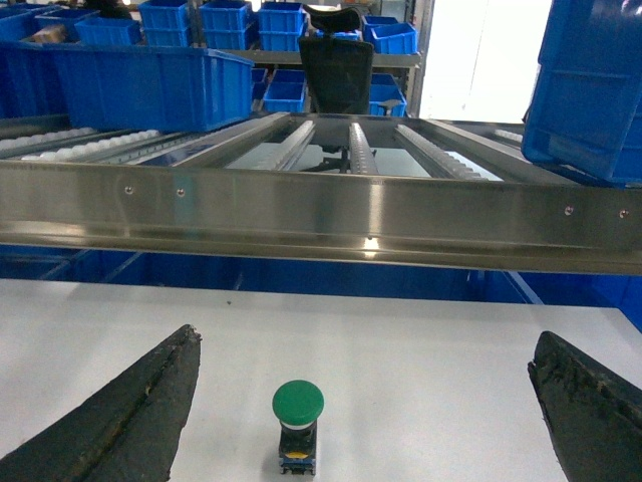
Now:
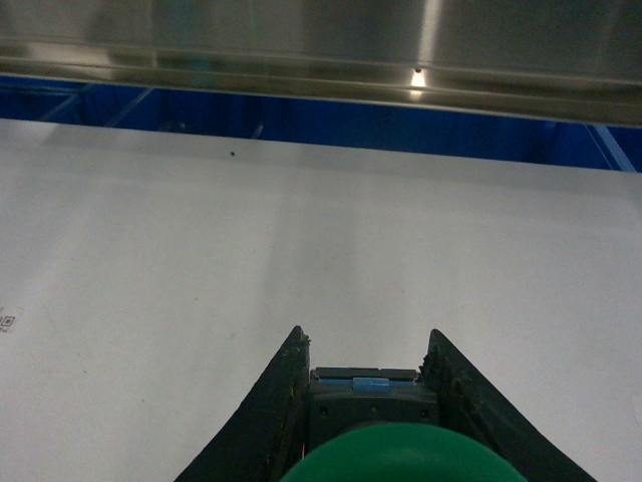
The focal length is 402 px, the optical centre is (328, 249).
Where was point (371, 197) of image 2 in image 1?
[342, 331]
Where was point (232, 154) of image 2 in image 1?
[228, 302]
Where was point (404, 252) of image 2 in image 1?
[372, 373]
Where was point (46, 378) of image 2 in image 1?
out of view
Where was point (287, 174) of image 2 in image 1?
[273, 316]
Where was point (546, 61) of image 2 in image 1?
[453, 231]
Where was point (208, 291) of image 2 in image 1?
[211, 412]
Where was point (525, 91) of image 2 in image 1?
[444, 250]
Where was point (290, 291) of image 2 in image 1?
hidden
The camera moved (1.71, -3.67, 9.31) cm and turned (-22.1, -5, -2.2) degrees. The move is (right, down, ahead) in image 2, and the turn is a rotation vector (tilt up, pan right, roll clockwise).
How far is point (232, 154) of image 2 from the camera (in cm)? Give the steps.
In image 1: (228, 302)
Lens distortion: small
Without the rotation = (228, 302) rotated by (22.1, 5, 2.2) degrees = (264, 141)
Disparity in x = 264 - 232 = 32 px
Pixels from centre = 264 - 328 = -64 px
Depth = (focal length × move right - pixels from centre × move ahead) / disparity = (402 × 1.71 - (-64) × 9.31) / 32 = (687.42 - (-595.84)) / 32 = 1283.26 / 32 = 40.1 cm
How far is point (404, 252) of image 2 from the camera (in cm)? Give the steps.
In image 1: (372, 373)
Lens distortion: small
Without the rotation = (372, 373) rotated by (22.1, 5, 2.2) degrees = (404, 217)
Disparity in y = 217 - 252 = -35 px
Pixels from centre = 217 - 249 = -32 px
Depth = (focal length × move down - pixels from centre × move ahead) / disparity = (402 × (-3.67) - (-32) × 9.31) / (-35) = (-1475.34 - (-297.92)) / (-35) = -1177.42 / (-35) = 33.6 cm
